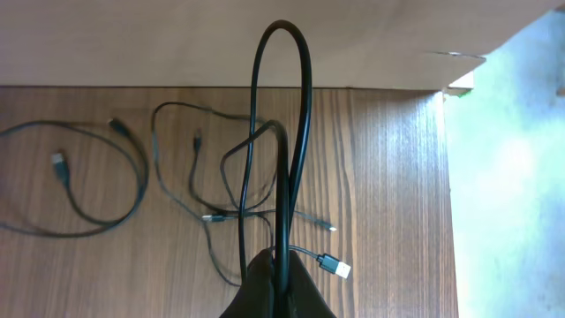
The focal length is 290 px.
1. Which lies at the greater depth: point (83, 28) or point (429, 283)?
In this photo, of point (83, 28) and point (429, 283), the more distant one is point (429, 283).
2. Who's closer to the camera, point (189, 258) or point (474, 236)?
In the comparison between point (189, 258) and point (474, 236), the closer to the camera is point (189, 258).
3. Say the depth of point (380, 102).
The image puts point (380, 102) at a depth of 436 mm.
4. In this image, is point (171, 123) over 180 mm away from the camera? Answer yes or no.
yes
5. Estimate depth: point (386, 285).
In camera coordinates, point (386, 285) has a depth of 398 mm.
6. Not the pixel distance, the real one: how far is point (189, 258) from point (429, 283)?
The distance separating point (189, 258) and point (429, 283) is roughly 340 mm.
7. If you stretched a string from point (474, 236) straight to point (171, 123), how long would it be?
As the crow flies, point (474, 236) to point (171, 123) is 1323 mm.
